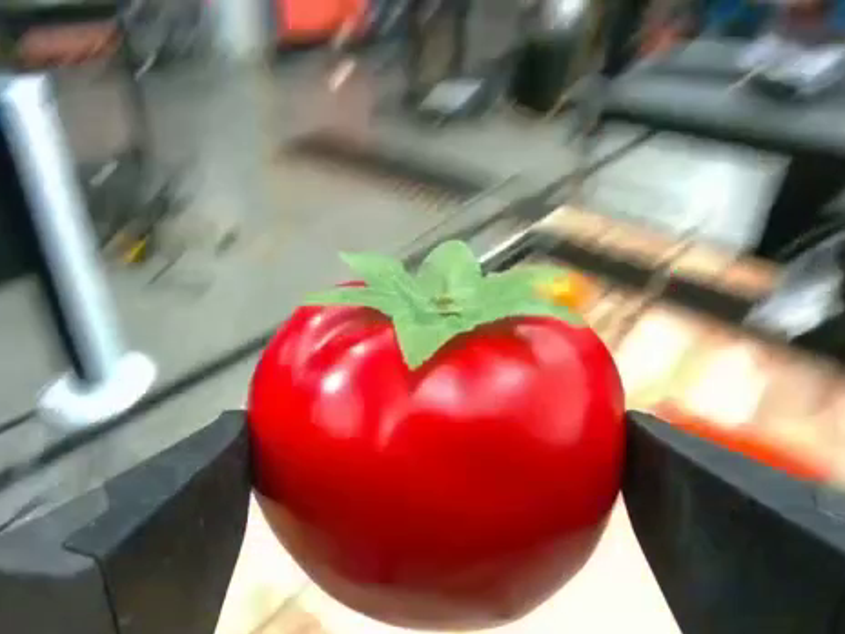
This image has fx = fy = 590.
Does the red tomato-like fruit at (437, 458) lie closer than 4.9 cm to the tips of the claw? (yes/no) Yes.
